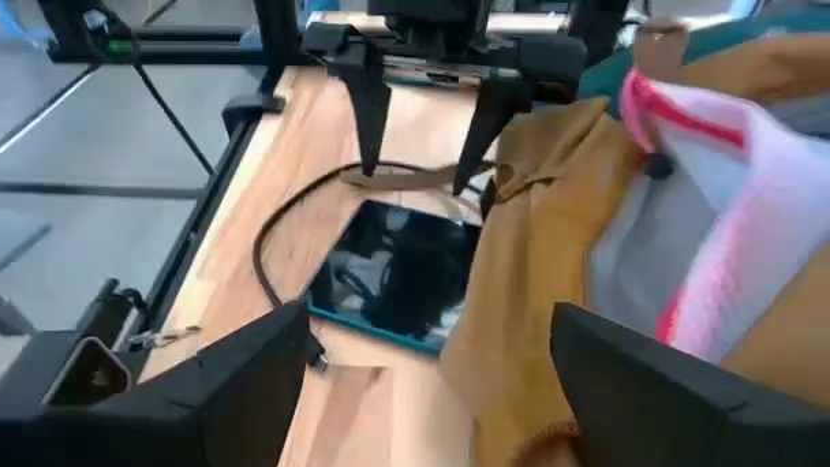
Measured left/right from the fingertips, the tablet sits 6 millimetres left.
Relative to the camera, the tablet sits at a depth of 295 millimetres.
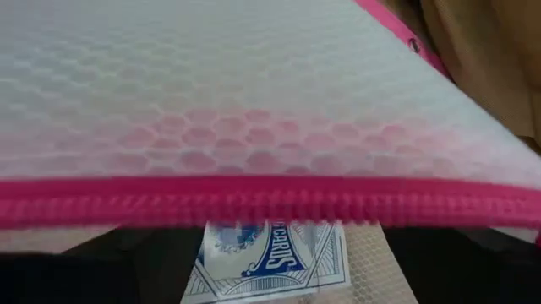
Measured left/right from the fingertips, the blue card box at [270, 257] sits 9 millimetres left.
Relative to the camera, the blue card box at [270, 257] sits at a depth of 146 millimetres.
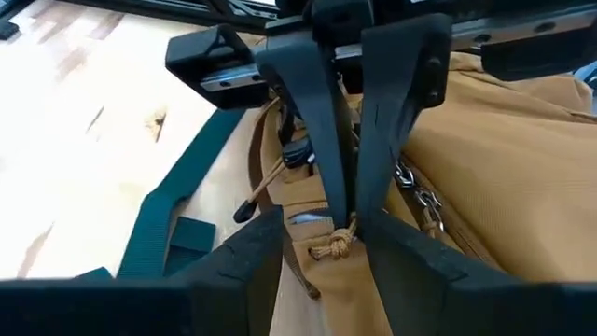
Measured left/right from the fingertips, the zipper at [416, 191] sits 53 millimetres right.
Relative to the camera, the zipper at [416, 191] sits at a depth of 160 millimetres.
